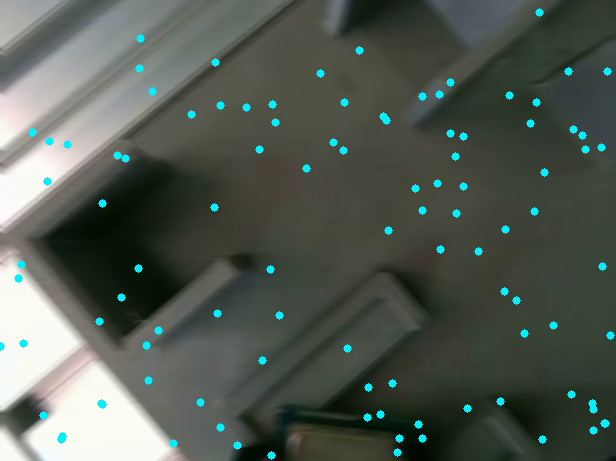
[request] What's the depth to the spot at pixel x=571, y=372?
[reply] 17.1 centimetres
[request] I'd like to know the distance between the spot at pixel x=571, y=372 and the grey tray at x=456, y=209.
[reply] 5.6 centimetres
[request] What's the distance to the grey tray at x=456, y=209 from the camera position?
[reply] 17.0 centimetres
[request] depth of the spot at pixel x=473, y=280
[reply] 17.0 centimetres
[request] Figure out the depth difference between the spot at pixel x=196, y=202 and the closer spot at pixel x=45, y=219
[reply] 3.7 centimetres
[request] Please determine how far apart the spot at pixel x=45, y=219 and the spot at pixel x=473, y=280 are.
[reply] 11.0 centimetres
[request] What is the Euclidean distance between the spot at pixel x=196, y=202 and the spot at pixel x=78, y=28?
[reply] 6.1 centimetres
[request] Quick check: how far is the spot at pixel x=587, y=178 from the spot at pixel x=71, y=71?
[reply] 14.8 centimetres
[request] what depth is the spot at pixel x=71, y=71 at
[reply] 17.2 centimetres
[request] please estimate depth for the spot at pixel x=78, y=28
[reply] 17.3 centimetres
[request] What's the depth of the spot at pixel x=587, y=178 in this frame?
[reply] 17.3 centimetres
